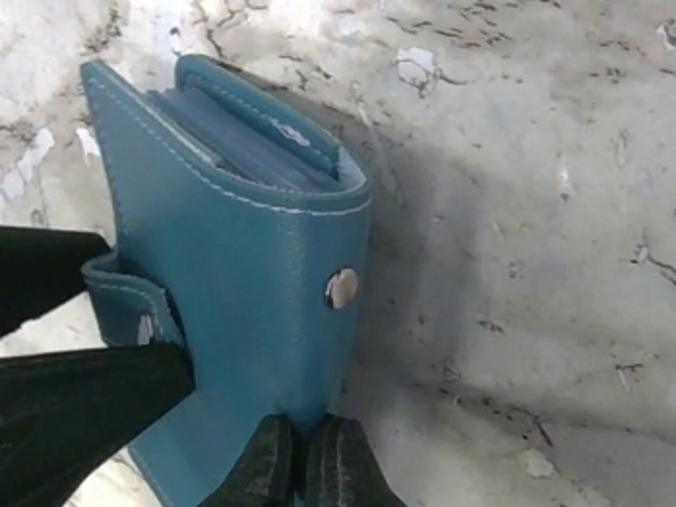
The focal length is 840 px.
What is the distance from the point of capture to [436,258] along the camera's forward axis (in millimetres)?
153

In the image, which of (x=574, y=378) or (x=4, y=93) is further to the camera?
(x=4, y=93)

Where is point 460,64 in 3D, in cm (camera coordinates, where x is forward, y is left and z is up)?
(14.0, -2.0, 3.0)

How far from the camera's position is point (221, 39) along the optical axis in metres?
0.173

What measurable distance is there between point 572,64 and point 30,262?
0.376 ft

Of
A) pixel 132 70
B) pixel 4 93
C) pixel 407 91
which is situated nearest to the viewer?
pixel 407 91

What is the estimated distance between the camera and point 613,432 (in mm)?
140

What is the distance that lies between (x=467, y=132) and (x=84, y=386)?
0.265ft

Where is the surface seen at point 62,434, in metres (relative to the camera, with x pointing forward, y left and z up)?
(0.153, 0.051, -0.033)

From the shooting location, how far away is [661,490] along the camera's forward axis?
0.447 feet

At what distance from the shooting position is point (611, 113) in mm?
126

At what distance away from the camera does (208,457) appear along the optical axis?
175 millimetres

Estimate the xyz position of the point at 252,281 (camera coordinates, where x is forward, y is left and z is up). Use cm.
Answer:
(13.6, 1.4, -0.5)

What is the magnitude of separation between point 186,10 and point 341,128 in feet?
0.147

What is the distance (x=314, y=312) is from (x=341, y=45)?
52mm

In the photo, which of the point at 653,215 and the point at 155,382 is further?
the point at 155,382

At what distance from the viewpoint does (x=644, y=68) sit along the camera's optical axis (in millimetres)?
121

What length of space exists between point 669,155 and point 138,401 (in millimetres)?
104

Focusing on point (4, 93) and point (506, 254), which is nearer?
point (506, 254)

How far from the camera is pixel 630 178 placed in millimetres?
127

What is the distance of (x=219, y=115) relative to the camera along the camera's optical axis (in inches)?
6.31

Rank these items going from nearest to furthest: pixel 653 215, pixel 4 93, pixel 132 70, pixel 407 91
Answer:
pixel 653 215 → pixel 407 91 → pixel 132 70 → pixel 4 93
